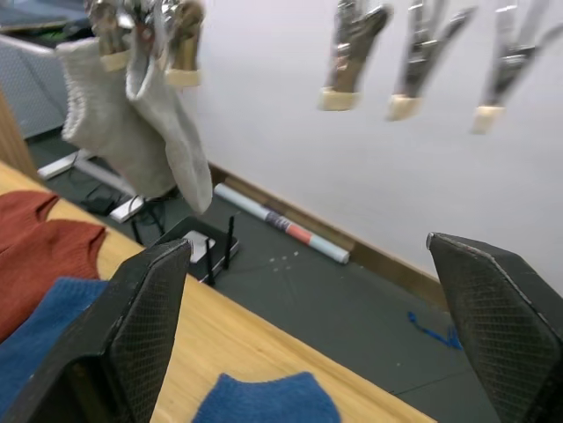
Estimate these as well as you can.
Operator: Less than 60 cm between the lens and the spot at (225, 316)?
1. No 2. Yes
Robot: 2
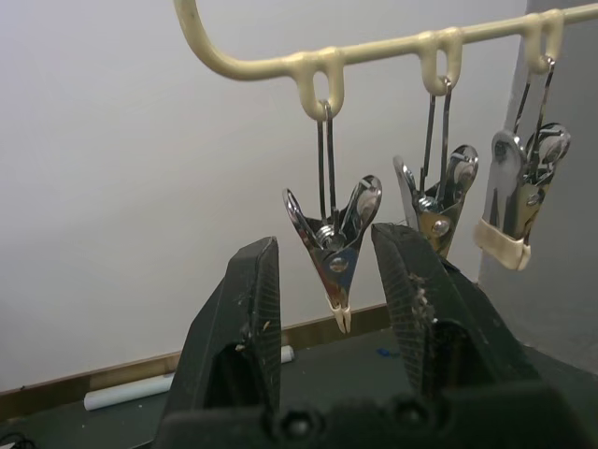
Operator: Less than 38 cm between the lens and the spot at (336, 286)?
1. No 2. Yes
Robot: 2
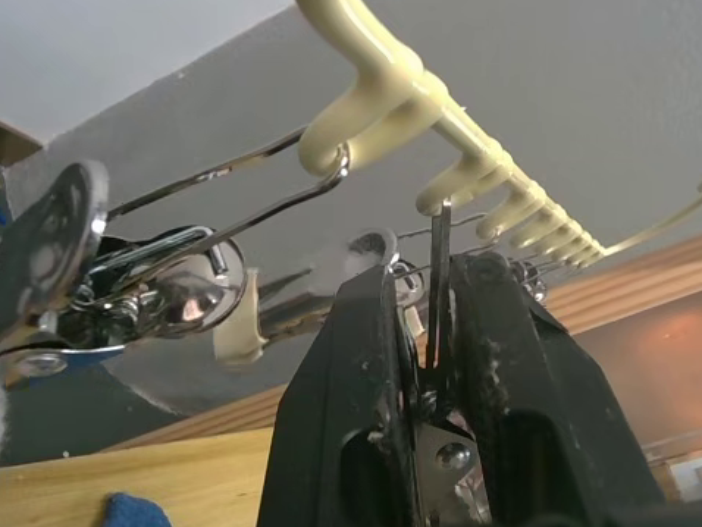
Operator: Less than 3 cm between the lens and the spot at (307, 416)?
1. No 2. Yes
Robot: 1
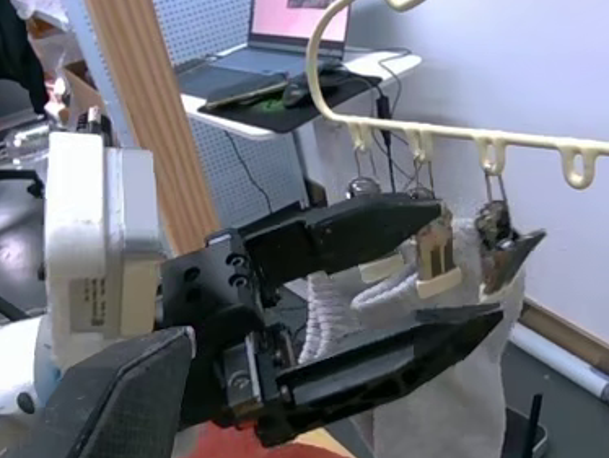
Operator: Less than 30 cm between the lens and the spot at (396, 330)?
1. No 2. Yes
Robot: 2
